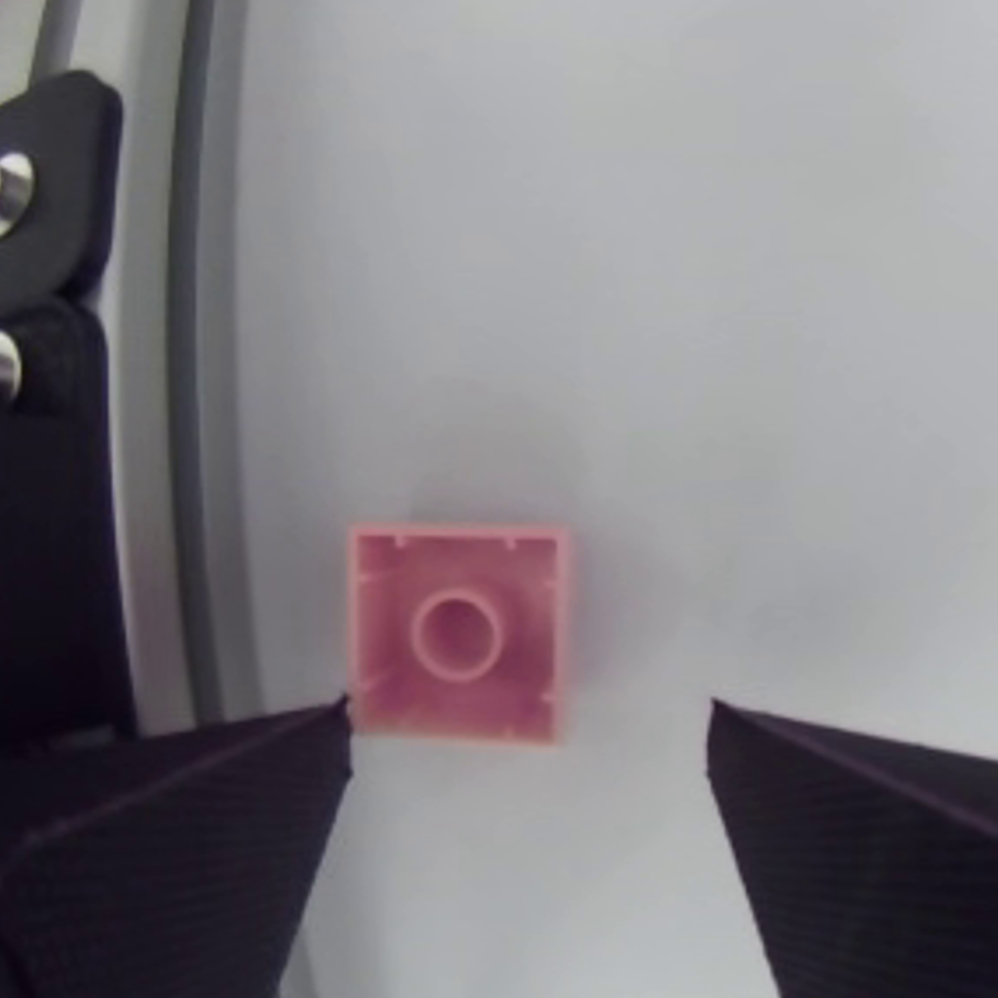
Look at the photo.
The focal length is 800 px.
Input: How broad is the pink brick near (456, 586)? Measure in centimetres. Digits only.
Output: 3.1
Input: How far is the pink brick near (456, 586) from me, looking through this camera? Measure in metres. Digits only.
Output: 0.114
